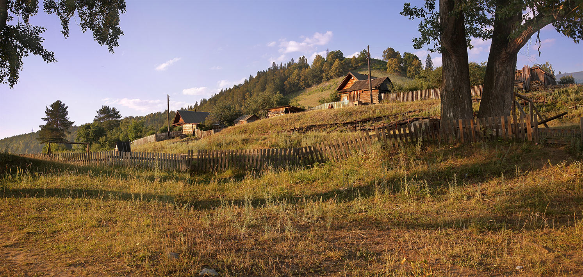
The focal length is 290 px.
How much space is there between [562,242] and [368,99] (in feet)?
164

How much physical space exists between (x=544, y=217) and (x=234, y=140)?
2070 cm

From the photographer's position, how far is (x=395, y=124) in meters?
13.1

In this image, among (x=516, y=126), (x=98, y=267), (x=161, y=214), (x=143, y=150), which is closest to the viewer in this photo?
(x=98, y=267)

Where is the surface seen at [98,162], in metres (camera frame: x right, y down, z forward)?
(-9.48, 1.19, 14.47)

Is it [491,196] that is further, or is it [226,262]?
[491,196]

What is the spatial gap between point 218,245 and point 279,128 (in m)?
27.7

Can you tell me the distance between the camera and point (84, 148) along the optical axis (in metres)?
55.0

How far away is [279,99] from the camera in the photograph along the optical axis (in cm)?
7119

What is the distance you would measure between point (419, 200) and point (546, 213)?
7.39 feet

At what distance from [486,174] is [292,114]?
3125 centimetres

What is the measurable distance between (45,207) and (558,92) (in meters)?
31.9

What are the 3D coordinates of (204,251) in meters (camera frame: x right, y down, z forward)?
(-1.20, 1.55, 4.04)

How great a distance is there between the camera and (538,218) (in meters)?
5.29

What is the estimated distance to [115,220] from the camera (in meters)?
5.64

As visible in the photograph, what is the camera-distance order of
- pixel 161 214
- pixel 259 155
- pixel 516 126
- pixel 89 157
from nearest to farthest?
pixel 161 214, pixel 516 126, pixel 259 155, pixel 89 157

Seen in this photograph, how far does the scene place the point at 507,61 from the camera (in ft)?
32.6

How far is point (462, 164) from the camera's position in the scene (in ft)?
27.9

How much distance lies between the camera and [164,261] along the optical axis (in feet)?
12.2

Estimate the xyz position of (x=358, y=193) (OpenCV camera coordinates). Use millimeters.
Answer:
(1683, 1380, 7359)

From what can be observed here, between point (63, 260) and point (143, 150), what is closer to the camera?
point (63, 260)

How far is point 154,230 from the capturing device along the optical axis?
194 inches

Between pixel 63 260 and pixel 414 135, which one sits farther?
pixel 414 135
